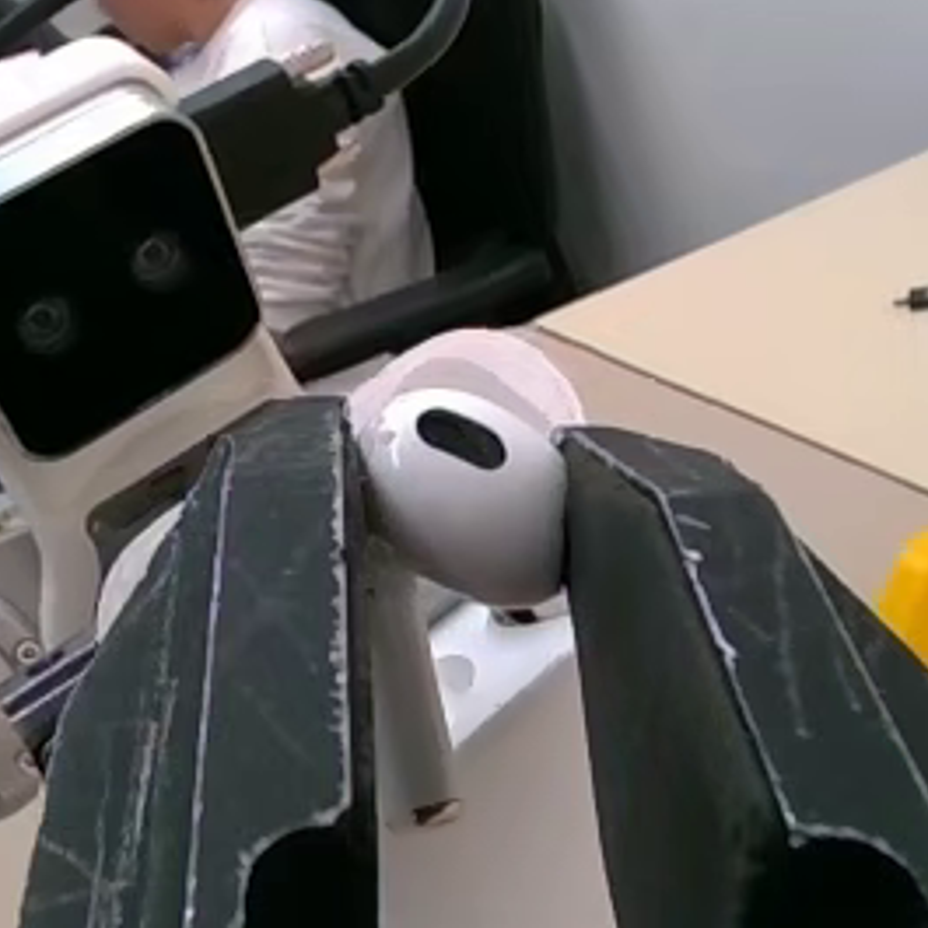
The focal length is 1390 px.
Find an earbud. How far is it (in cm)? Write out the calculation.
Location: (464, 481)
Opposite edges: (460, 393), (460, 590)
Apparent size = 590 - 393 = 197 px
Physical size ≈ 1.4 cm
Distance from the camera = focal length * physical size / apparent size = 1390 * 1.4 / 197 = 9.9 cm
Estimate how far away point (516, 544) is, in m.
0.096
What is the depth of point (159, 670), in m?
0.066
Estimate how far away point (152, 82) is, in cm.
18.9
